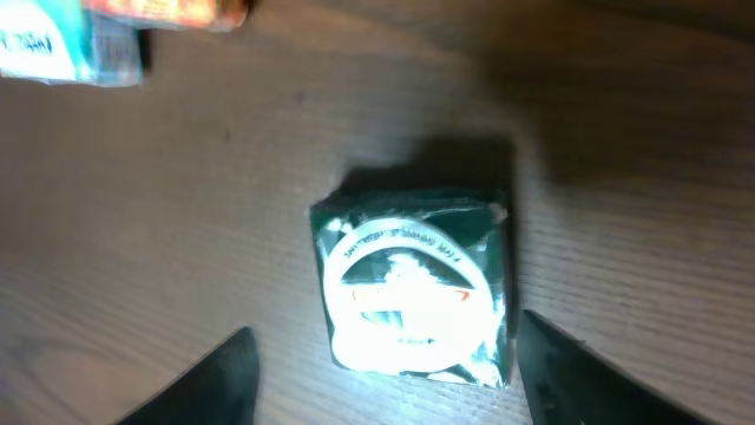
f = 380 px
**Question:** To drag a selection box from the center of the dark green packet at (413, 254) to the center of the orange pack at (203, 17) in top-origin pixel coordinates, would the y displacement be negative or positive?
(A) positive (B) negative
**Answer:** (B)

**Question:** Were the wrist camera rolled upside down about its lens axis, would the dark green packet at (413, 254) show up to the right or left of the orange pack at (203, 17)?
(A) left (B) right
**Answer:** (A)

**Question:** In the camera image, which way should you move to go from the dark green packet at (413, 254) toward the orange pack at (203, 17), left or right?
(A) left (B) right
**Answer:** (A)

